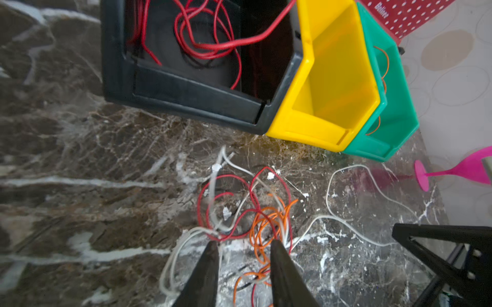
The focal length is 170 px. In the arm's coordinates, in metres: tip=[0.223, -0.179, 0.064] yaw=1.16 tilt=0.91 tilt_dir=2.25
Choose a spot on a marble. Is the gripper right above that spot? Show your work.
Marble: at (105, 167)
Going straight down, the gripper lands at: (208, 238)
Offset right in the picture ≈ -0.077 m
Offset up in the picture ≈ 0.046 m
Picture right, in the arm's axes = (cos(yaw), sin(yaw)) = (cos(1.16), sin(1.16)) = (0.399, 0.917)
Picture up, in the arm's axes = (-sin(yaw), cos(yaw)) = (-0.917, 0.399)
Move = offset right · picture right + offset up · picture up = -0.077 · (0.399, 0.917) + 0.046 · (-0.917, 0.399) = (-0.073, -0.052) m
Target = tip + move = (0.223, -0.179) + (-0.073, -0.052) = (0.150, -0.231) m
Length of the move = √((-0.073)² + (-0.052)²) = 0.090 m
Lined up (within 0.02 m)? 0.090 ≥ 0.02, so no
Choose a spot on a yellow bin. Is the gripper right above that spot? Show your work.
Yellow bin: at (330, 102)
Going straight down, the gripper lands at: (208, 238)
Offset right in the picture ≈ 0.145 m
Offset up in the picture ≈ 0.148 m
Picture right, in the arm's axes = (cos(yaw), sin(yaw)) = (cos(1.16), sin(1.16)) = (0.399, 0.917)
Picture up, in the arm's axes = (-sin(yaw), cos(yaw)) = (-0.917, 0.399)
Move = offset right · picture right + offset up · picture up = 0.145 · (0.399, 0.917) + 0.148 · (-0.917, 0.399) = (-0.078, 0.192) m
Target = tip + move = (0.223, -0.179) + (-0.078, 0.192) = (0.145, 0.013) m
Length of the move = √((-0.078)² + 0.192²) = 0.207 m
Lined up (within 0.02 m)? 0.207 ≥ 0.02, so no
